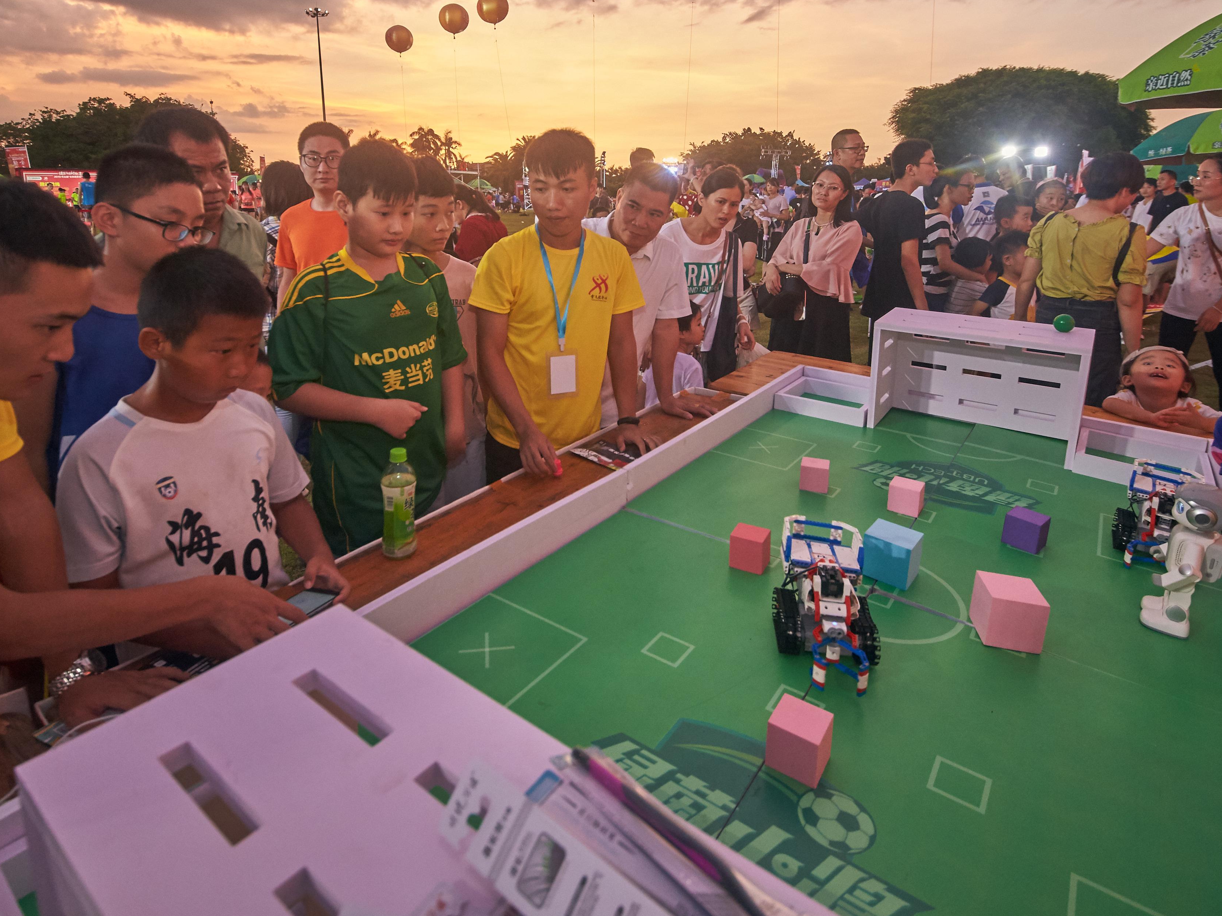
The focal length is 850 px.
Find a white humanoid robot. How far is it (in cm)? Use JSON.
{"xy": [1190, 556], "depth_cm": 147.6}
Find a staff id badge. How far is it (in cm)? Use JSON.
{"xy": [562, 359], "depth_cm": 214.1}
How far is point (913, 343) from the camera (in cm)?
237.9
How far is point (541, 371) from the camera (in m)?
2.20
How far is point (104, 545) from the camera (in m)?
1.38
